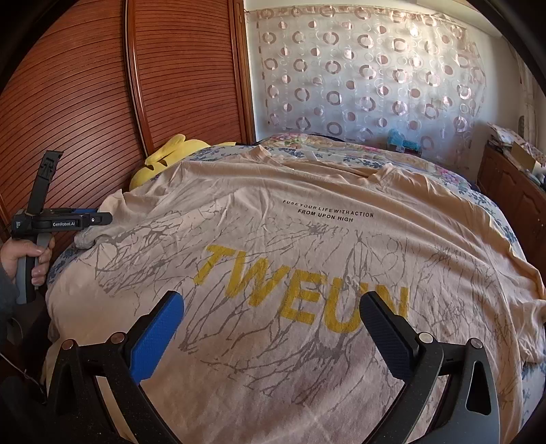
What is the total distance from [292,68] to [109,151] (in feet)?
5.680

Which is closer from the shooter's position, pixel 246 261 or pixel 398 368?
pixel 398 368

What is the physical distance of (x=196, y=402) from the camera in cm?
11.6

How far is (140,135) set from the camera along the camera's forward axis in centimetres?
67.8

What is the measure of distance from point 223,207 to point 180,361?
22.1 cm

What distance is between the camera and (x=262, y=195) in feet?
1.046

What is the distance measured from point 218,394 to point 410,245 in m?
0.250

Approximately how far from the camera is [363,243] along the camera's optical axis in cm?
22.7

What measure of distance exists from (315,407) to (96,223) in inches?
13.96

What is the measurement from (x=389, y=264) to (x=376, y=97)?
72.67 inches

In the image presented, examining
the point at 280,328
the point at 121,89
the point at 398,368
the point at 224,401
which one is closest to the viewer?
the point at 398,368

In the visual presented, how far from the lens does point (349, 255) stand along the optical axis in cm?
21.7

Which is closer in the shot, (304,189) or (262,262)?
(262,262)

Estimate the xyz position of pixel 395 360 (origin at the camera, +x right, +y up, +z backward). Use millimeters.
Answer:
(51, -51, -65)

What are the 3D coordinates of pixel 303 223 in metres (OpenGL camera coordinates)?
(0.041, 0.016, -0.263)

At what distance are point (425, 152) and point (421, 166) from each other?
733 millimetres

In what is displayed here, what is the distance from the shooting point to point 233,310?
0.593 ft

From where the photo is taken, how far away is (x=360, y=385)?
11.9 cm

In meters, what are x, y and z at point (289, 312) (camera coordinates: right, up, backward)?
(0.017, -0.066, -0.175)

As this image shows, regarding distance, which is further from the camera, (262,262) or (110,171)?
(110,171)

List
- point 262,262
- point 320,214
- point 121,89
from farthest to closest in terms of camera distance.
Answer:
point 121,89, point 320,214, point 262,262

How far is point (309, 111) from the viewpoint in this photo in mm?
1732

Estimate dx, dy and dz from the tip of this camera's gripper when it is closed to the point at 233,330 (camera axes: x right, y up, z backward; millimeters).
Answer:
(-32, -42, -35)

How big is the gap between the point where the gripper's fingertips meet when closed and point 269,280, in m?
0.074

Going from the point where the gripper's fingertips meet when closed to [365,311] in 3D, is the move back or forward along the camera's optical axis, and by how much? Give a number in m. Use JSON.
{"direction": "back", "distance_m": 0.029}

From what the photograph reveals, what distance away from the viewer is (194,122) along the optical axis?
2.945 feet

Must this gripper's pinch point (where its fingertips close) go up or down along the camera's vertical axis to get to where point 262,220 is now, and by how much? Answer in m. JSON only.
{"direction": "up", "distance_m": 0.058}
